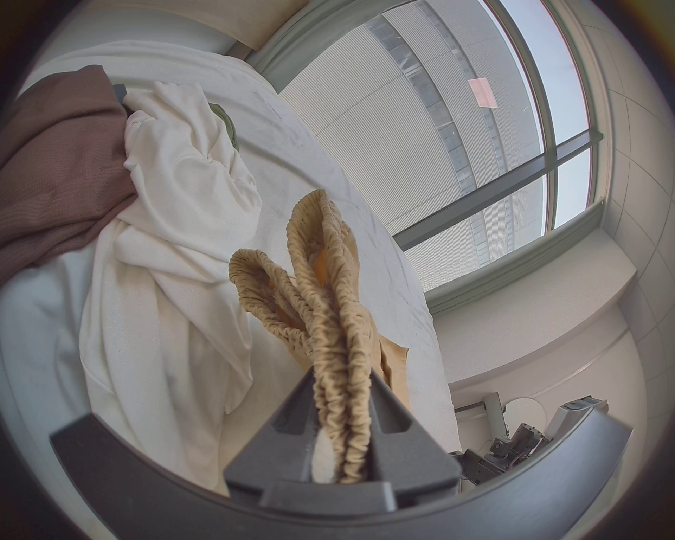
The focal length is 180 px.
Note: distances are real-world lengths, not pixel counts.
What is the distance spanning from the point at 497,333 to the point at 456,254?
0.964m

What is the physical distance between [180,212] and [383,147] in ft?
4.039

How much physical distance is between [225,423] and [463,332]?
86.03 inches

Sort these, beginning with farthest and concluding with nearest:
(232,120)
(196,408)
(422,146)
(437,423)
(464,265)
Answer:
(464,265) → (422,146) → (437,423) → (232,120) → (196,408)

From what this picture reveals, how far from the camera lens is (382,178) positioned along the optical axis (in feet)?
3.720

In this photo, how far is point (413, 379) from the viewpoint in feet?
1.474

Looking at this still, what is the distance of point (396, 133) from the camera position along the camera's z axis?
0.933m

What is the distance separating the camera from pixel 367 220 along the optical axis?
0.811 metres

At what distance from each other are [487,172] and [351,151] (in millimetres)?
1063

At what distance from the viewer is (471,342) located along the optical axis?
1553 millimetres

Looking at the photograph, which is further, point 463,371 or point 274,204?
point 463,371

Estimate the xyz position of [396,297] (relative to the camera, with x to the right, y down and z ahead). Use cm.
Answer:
(22.3, 10.0, 65.6)

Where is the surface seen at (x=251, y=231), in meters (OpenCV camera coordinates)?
(-0.098, -0.045, 0.195)

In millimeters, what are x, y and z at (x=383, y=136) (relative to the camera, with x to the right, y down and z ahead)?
(286, -828, 948)

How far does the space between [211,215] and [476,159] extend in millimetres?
1600

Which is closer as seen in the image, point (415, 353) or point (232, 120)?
point (232, 120)

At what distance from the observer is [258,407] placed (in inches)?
5.46

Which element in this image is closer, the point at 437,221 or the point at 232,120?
the point at 232,120

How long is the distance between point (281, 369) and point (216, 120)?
0.320 metres

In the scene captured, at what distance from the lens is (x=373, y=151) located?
3.323ft

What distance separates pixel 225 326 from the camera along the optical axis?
116 mm

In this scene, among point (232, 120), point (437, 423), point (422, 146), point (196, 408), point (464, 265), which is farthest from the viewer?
point (464, 265)

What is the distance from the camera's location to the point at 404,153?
1.017m
